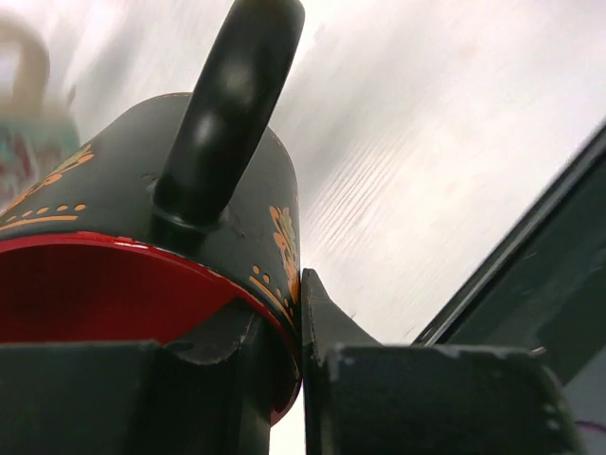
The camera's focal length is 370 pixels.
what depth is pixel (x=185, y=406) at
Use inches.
~1.9 in
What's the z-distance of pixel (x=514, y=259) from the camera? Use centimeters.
~32.3 cm
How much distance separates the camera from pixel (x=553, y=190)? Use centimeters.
~30.3 cm
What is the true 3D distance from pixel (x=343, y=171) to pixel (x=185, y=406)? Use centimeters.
~25.8 cm
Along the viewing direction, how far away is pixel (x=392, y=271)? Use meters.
~0.319 m
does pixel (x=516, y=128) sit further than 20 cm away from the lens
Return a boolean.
True
